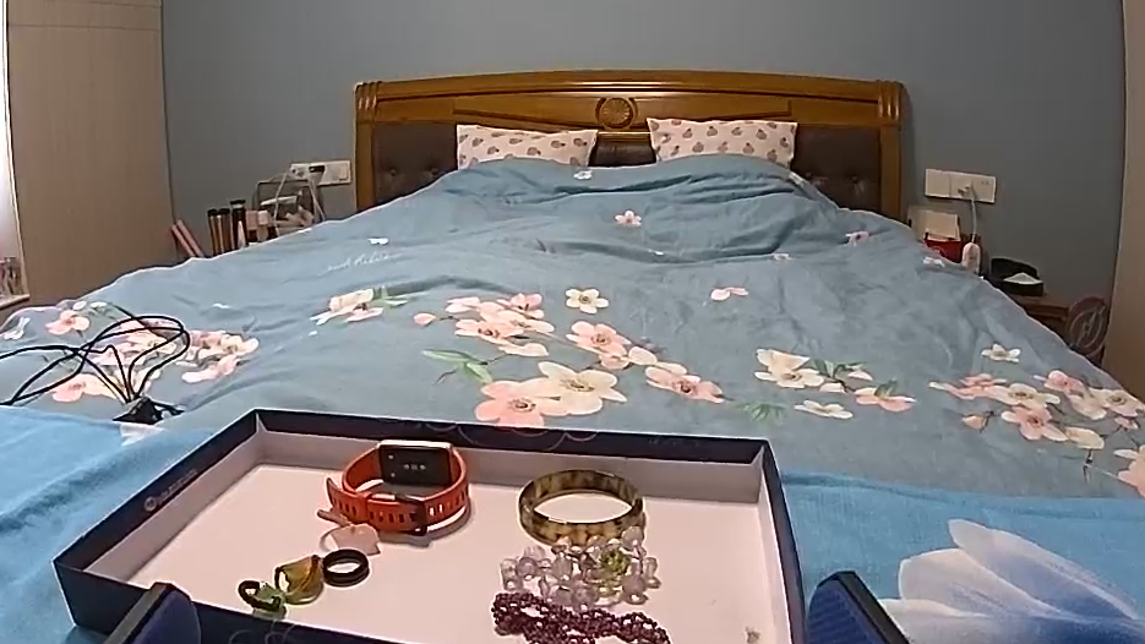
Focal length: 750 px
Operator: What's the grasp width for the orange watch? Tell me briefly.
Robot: It measures about 7.1cm.
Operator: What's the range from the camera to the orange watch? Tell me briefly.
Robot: About 40.3cm.
